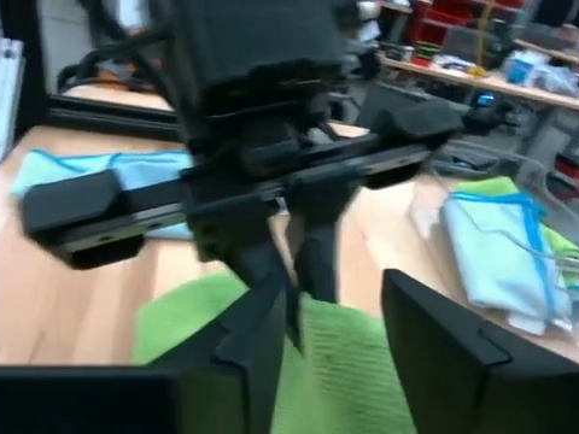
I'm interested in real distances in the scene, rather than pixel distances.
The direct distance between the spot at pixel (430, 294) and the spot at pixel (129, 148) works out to fifty-two centimetres.
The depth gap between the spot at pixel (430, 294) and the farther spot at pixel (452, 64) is two hundred twenty-nine centimetres.
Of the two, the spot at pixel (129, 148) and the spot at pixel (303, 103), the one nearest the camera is the spot at pixel (303, 103).
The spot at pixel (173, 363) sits six centimetres from the camera.
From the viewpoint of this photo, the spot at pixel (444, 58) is two hundred forty-two centimetres away.
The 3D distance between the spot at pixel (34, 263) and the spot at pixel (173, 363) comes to thirty-four centimetres.
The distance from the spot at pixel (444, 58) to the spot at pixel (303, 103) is two hundred sixty-four centimetres.
